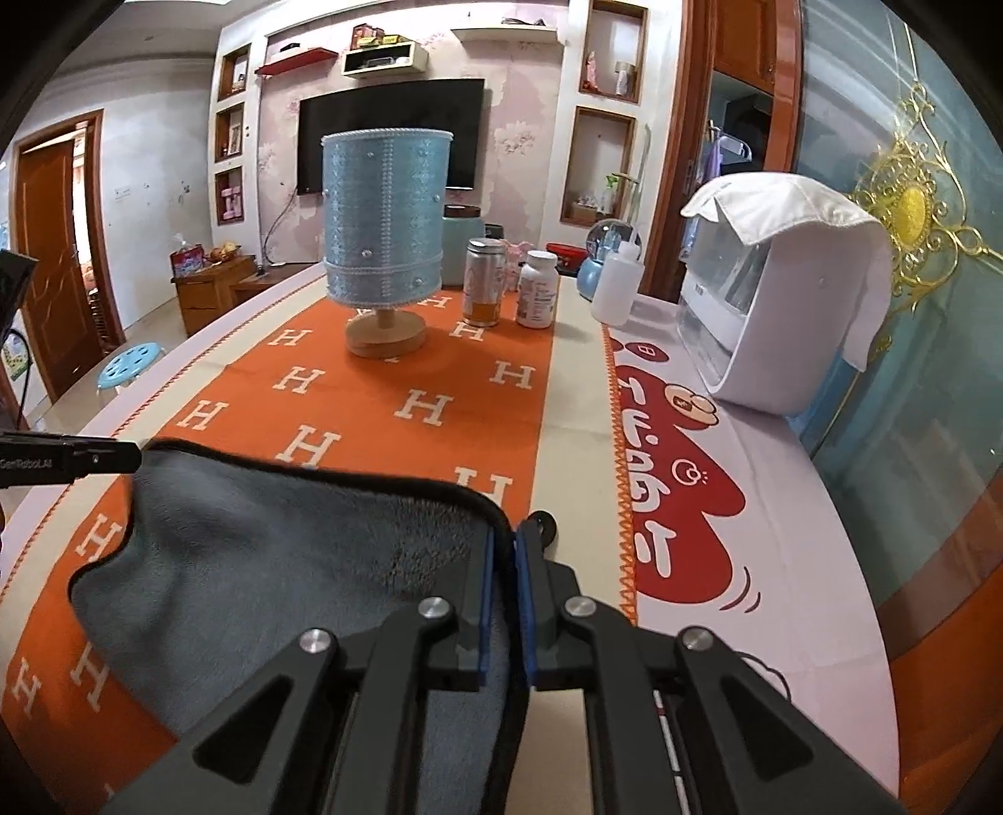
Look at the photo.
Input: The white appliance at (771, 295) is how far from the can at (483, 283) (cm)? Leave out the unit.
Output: 34.6
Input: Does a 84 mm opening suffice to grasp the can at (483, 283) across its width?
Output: Yes
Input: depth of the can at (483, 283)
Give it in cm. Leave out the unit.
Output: 46.5
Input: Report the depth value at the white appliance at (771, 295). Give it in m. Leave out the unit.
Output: 0.310
